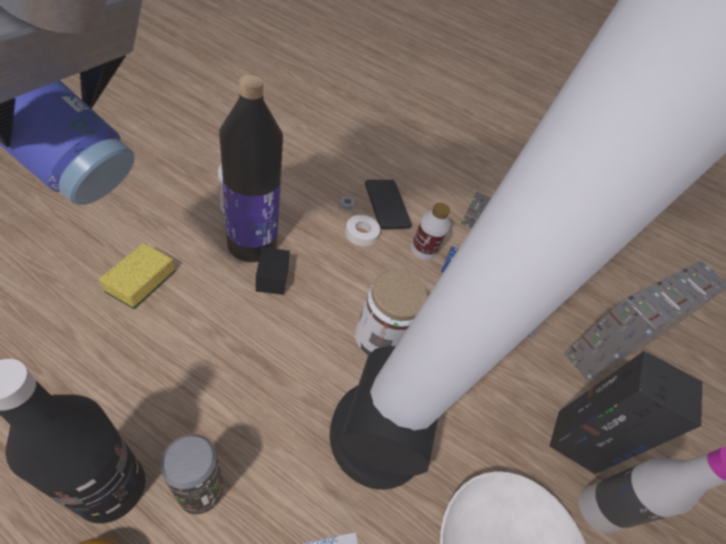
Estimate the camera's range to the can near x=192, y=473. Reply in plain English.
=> The distance from the camera to the can near x=192, y=473 is 43.6 cm.
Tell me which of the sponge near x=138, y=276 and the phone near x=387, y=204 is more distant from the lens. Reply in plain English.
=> In terms of distance to the camera, between the sponge near x=138, y=276 and the phone near x=387, y=204 the larger belongs to the phone.
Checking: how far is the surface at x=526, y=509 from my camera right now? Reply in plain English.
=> The camera sees the surface at x=526, y=509 at a depth of 58.6 cm.
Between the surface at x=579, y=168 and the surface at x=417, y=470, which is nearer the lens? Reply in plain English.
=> Comparing the surface at x=417, y=470 and the surface at x=579, y=168, the smaller distance from the camera belongs to the surface at x=579, y=168.
